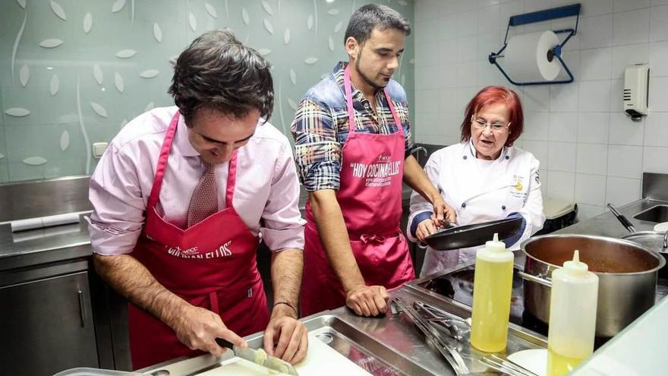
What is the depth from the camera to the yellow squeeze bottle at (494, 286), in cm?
88.1
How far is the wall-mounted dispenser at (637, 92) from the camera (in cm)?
233.8
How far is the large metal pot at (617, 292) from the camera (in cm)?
95.2
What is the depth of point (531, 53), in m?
2.58
